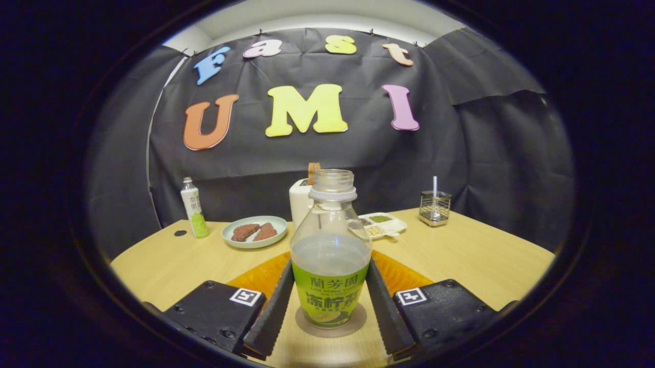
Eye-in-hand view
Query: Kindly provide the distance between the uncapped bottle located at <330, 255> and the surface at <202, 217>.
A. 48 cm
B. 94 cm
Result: A
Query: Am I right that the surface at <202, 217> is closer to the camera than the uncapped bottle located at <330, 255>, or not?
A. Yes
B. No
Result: B
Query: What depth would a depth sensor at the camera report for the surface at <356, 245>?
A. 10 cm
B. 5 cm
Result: A
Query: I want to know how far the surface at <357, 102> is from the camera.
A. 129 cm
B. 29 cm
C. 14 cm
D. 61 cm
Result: D
